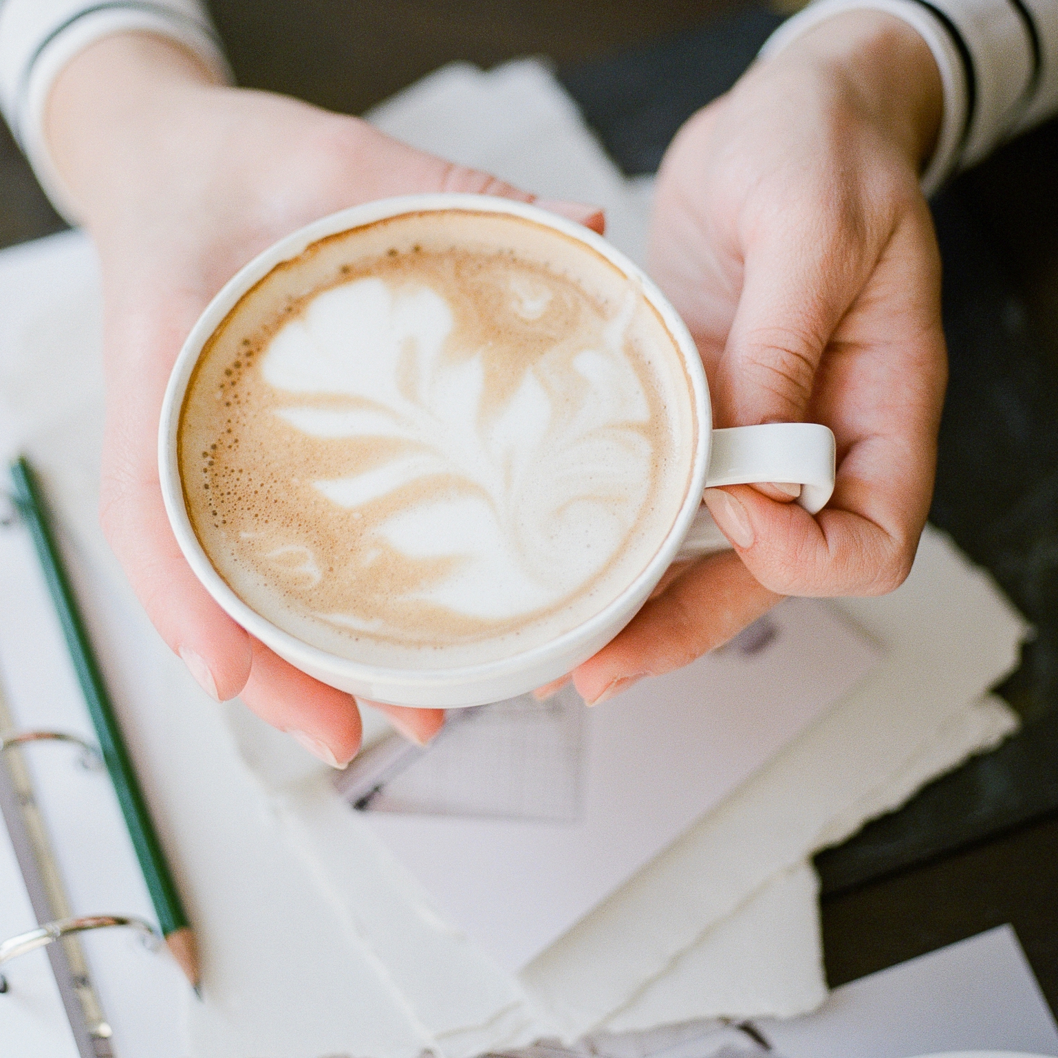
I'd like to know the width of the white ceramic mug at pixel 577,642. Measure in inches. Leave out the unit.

4.3

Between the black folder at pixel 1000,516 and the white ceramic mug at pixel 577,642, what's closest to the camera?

white ceramic mug

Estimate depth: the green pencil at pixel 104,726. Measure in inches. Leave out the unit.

15.3

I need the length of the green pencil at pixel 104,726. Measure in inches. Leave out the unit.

5.9

